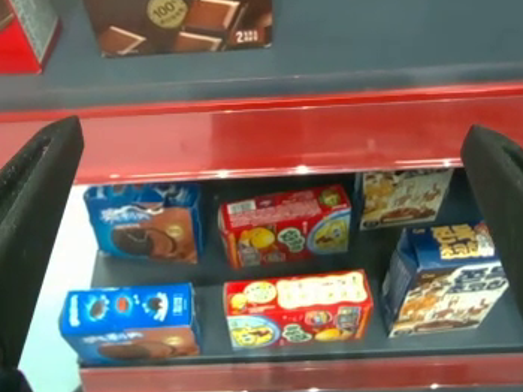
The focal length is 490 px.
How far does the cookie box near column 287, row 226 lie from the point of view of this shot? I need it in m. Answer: 0.52 metres.
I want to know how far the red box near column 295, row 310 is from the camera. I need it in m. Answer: 0.46 metres.
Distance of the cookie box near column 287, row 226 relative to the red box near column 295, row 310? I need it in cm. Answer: 10 centimetres.
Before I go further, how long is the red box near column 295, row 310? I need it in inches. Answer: 5 inches.
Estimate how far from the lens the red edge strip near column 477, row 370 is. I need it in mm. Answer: 495 millimetres.
